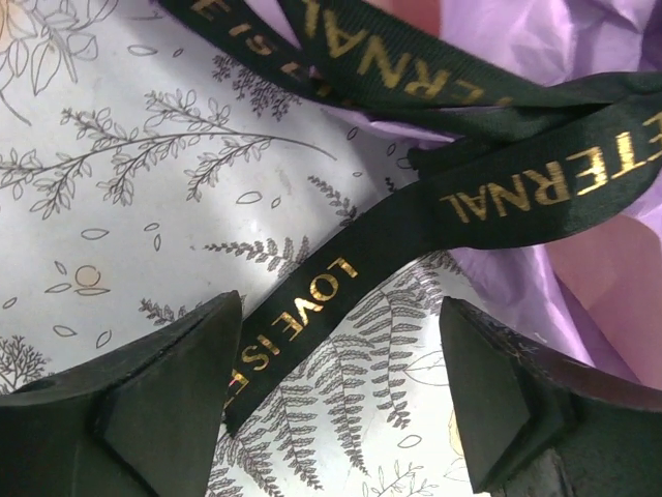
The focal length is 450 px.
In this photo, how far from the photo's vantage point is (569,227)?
101 millimetres

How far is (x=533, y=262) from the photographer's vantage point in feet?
0.401

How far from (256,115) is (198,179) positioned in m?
0.030

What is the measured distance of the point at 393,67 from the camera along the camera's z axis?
93 millimetres

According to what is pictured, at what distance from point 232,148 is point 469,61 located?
8.9cm

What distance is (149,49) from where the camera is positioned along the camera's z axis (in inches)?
5.87

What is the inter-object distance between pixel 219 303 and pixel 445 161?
77mm

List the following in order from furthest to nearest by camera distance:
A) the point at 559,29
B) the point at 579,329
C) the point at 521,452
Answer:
the point at 579,329
the point at 559,29
the point at 521,452

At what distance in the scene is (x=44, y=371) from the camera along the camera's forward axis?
0.146 meters

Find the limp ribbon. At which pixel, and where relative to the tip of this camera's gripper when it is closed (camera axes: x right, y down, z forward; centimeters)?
[516, 186], offset (4.1, -3.5, -4.4)

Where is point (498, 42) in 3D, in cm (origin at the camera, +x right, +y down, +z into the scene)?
(4.2, -5.1, 11.0)

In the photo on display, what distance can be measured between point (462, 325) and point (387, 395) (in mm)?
61

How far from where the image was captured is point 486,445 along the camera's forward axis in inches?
3.87

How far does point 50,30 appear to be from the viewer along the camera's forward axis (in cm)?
14.4

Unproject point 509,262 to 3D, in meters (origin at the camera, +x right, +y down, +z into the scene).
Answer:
(0.051, 0.004, 0.126)

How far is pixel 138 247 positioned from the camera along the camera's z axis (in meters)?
0.150

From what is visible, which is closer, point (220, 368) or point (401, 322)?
point (220, 368)

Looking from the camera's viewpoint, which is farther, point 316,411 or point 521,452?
point 316,411
